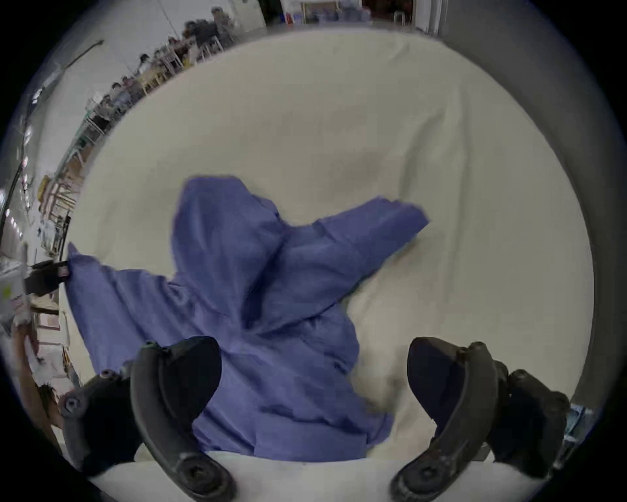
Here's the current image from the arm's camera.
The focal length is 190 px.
Question: Of the two, the point at column 350, row 247 and the point at column 332, row 153, which one is farther back?
Answer: point at column 332, row 153

Question: Of the two, the point at column 426, row 244 and the point at column 306, row 176, which one is farther back?
Answer: point at column 306, row 176

Question: Of the two, the point at column 440, row 291 and the point at column 404, row 185, which one is farther back?
Answer: point at column 404, row 185

Question: What distance is the point at column 455, row 158 from the camera at? Measure in centimetres. A rough figure will do. Just the number.
Answer: 14

Question: Work out how far the point at column 404, row 185 is from the point at column 440, row 291. Measure in centimetres. A rough figure will do. Just the number.
Answer: 9

